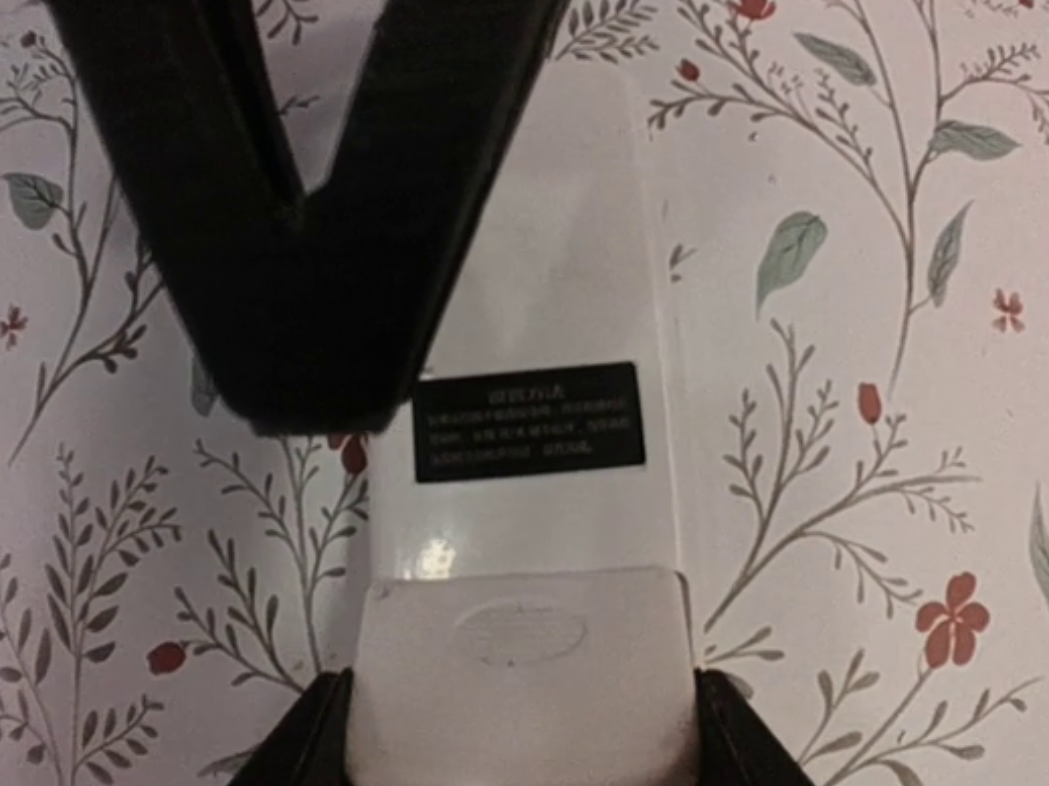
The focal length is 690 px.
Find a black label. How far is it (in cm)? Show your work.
Location: (548, 421)
Endpoints: (415, 433), (640, 413)
Apparent size = √((640 − 415)² + (433 − 413)²) = 226 px
Real size ≈ 3.7 cm
Depth = focal length × real size / apparent size = 690 × 3.7 / 226 = 11.3 cm
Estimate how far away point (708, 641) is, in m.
0.114
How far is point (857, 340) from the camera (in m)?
0.129
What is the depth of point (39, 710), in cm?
11.5
